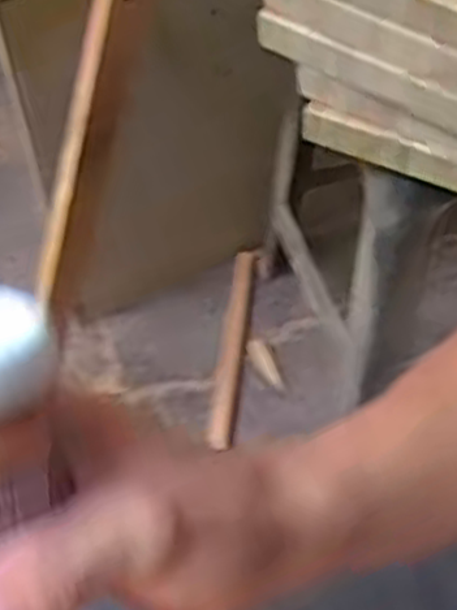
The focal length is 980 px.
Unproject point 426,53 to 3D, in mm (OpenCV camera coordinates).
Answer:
(147, -187, 714)

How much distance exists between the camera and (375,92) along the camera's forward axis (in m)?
0.816

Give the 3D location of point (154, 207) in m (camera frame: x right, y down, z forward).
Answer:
(-0.085, -0.112, 1.125)

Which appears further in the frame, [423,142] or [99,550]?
[423,142]

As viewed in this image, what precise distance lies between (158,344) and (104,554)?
1.054m

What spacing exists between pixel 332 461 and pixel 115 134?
70.1 cm

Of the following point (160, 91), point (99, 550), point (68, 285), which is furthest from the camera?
point (68, 285)

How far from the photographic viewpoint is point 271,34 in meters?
0.819

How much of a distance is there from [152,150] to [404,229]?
0.297 m

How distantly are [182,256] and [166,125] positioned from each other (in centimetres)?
27.8

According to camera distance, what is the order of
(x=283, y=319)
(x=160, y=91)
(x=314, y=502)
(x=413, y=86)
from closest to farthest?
(x=314, y=502), (x=413, y=86), (x=160, y=91), (x=283, y=319)

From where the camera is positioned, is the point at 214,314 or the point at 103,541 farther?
the point at 214,314

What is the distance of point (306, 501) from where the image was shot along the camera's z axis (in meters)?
0.311

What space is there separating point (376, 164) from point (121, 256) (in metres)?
0.423

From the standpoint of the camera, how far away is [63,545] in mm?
254

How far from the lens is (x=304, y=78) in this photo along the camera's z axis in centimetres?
84.3

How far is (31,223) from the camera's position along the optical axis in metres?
1.514

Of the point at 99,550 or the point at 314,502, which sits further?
the point at 314,502

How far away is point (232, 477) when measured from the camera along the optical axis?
30.4 cm

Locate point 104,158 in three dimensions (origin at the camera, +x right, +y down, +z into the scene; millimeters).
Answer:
(-125, -149, 994)

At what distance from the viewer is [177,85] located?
100.9 centimetres

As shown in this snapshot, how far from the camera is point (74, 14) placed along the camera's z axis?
1003 millimetres

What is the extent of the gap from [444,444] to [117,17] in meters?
0.609
